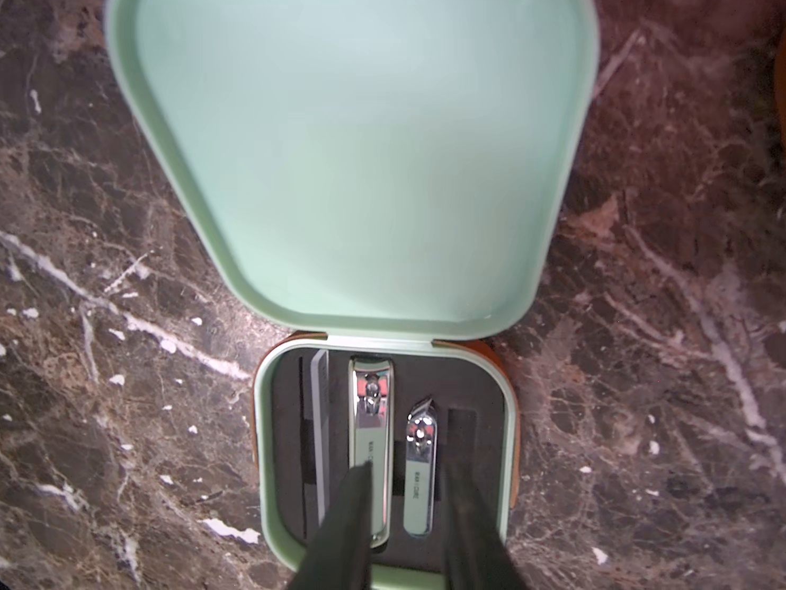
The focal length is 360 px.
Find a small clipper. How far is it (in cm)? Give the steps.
Pixel: (420, 466)
Edge pixels: (416, 536), (423, 401)
Apparent span = √((423 - 416)² + (536 - 401)²) = 135 px
True span ≈ 6.0 cm
Depth = focal length × true span / apparent span = 360 × 6.0 / 135 = 16.0 cm
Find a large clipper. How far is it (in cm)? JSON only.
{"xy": [370, 422], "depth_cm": 14.7}
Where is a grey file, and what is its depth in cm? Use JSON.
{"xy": [320, 422], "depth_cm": 15.1}
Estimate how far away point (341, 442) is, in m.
0.154
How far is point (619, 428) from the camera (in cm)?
15.2
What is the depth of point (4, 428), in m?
0.197
